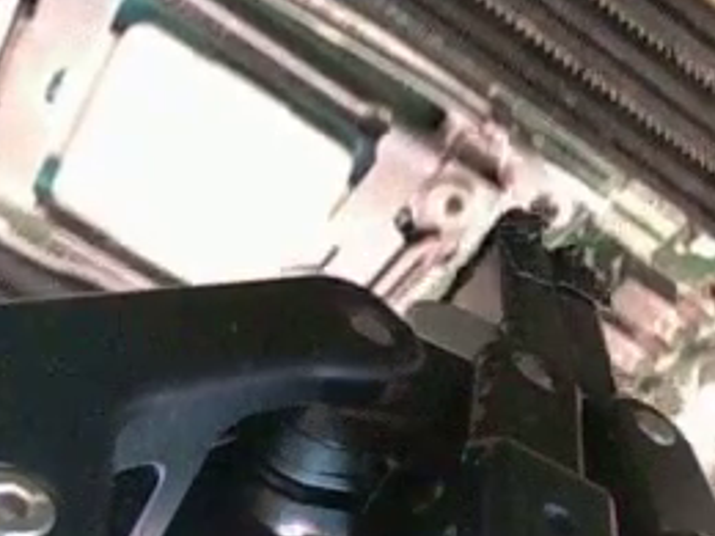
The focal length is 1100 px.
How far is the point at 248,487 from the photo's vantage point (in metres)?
0.11

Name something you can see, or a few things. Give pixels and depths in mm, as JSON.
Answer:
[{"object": "cpu", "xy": [193, 136], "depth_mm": 171}, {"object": "cover", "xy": [83, 48], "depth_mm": 167}]

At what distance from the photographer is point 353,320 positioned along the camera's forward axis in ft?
0.37

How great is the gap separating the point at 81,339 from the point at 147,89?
0.09 metres

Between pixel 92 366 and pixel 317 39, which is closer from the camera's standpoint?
pixel 92 366

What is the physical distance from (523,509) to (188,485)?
3.0cm

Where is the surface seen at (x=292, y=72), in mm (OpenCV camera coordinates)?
(-9, -28, 163)

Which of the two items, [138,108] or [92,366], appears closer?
[92,366]

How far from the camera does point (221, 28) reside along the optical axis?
0.16m

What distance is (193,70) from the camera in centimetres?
16.3

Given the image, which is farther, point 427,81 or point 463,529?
point 427,81

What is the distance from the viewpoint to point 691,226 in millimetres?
165

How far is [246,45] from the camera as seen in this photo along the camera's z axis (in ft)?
0.53

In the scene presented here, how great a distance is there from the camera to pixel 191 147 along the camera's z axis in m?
0.17

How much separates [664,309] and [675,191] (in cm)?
2.2

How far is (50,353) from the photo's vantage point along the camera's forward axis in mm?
86

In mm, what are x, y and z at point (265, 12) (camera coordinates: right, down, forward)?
(-13, -36, 160)

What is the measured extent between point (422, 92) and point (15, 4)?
0.200 ft
